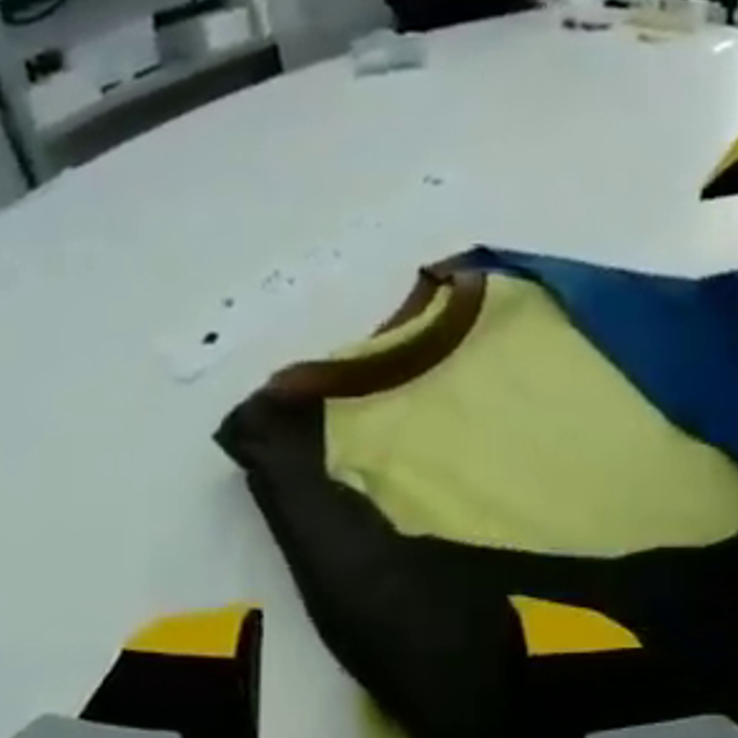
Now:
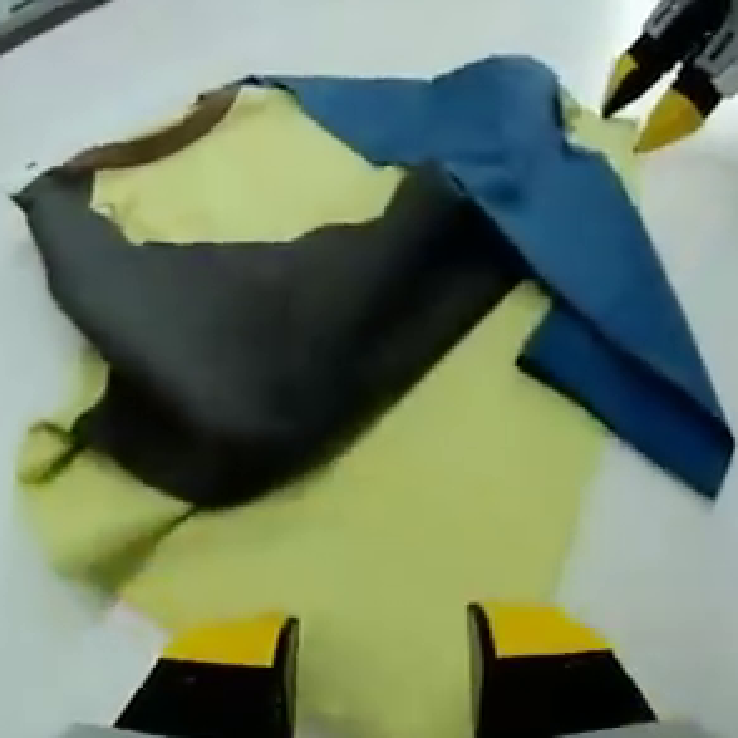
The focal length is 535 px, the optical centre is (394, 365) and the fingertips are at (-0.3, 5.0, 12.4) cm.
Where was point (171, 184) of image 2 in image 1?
[433, 434]
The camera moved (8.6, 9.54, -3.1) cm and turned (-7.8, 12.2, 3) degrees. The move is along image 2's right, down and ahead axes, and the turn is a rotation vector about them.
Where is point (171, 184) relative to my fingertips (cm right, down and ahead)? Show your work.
Match in image 1: (433, 434)
Lens distortion: too large to triangulate
Estimated depth ≈ 25.8 cm
Right of the camera ≈ -11.9 cm
Down from the camera ≈ -9.7 cm
From the fingertips = (right, down, depth) - fingertips = (-11.9, -9.7, 25.8) - (-0.3, 5.0, 12.4) = (-11.6, -14.7, 13.4) cm
Would the fingertips close on that exact spot? no
